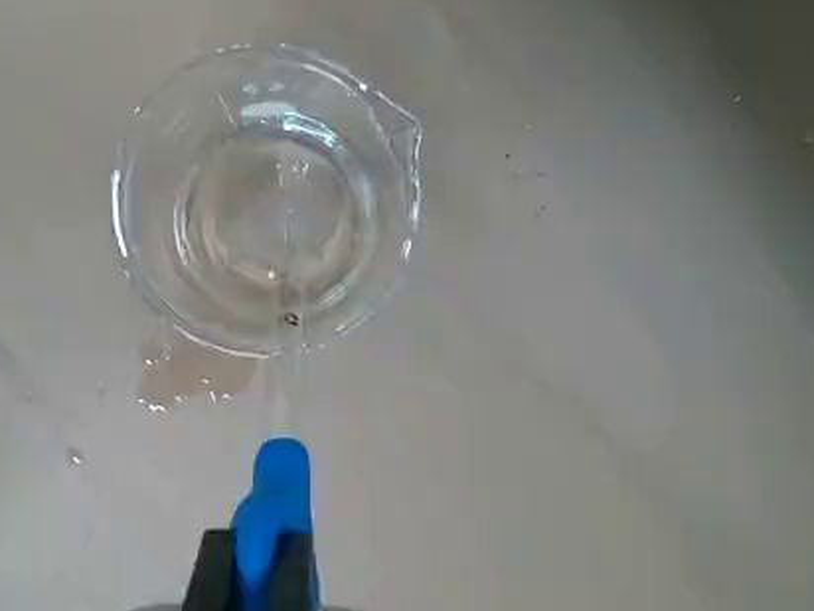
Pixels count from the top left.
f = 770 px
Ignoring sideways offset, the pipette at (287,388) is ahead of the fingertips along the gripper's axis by 19 centimeters.
